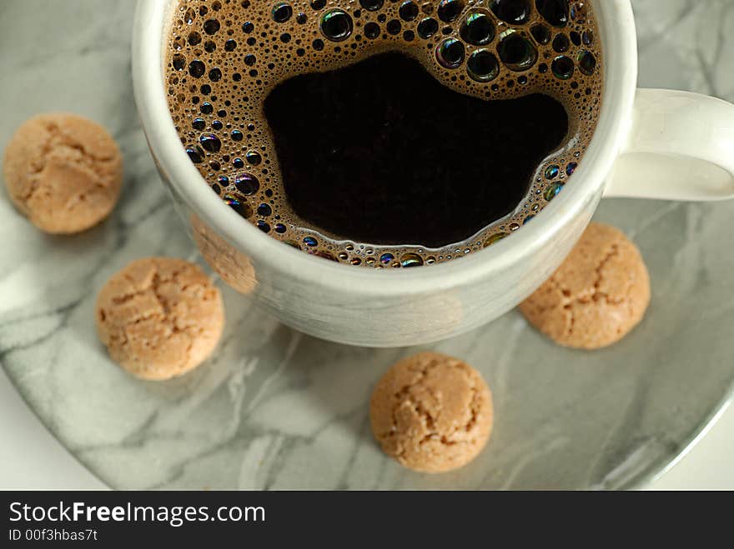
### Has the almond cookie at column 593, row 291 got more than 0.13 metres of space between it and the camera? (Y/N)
Y.

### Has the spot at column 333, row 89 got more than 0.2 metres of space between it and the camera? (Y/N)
Y.

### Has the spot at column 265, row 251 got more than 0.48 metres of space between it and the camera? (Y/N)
N.

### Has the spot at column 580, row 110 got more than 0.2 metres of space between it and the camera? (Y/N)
Y.

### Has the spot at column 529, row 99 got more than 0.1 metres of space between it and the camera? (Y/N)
Y.

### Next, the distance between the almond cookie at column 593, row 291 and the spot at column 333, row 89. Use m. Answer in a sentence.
The estimated distance from the spot at column 333, row 89 to the almond cookie at column 593, row 291 is 0.068 metres.

